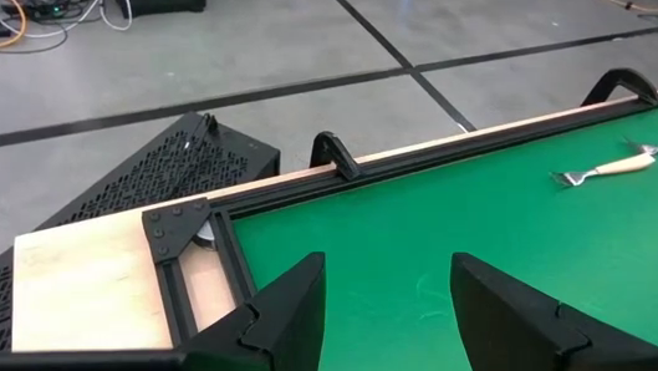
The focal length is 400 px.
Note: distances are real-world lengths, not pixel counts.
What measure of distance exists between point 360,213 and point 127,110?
1692 mm

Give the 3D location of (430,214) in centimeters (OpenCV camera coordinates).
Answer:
(11.9, 3.4, 46.0)

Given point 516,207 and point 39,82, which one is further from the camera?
point 39,82

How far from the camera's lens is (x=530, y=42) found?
2765mm

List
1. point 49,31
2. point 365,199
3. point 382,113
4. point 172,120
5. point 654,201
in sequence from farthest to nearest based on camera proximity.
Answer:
point 49,31, point 382,113, point 172,120, point 654,201, point 365,199

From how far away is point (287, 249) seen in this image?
408 millimetres

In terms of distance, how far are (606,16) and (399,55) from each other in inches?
86.47

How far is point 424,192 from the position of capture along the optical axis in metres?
0.482

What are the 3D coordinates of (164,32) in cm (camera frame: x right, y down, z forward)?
(-89.7, -83.5, 228.6)

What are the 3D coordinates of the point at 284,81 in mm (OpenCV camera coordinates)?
(-225, -529, 2096)

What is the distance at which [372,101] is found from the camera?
6.764 ft

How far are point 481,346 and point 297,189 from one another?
0.373 meters

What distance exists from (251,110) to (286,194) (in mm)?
1542

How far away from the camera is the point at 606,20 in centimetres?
322.2

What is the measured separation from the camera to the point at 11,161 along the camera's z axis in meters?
1.570

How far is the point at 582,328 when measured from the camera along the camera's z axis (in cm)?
6.2

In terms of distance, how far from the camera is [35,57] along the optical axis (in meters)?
2.019

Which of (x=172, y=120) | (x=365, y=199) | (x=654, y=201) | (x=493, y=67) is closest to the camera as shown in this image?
(x=365, y=199)

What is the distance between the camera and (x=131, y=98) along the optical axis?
6.168ft

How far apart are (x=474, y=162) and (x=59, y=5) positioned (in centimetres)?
264.5

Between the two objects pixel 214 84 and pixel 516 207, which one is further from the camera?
pixel 214 84

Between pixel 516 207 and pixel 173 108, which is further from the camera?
pixel 173 108

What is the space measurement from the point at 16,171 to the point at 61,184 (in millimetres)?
186
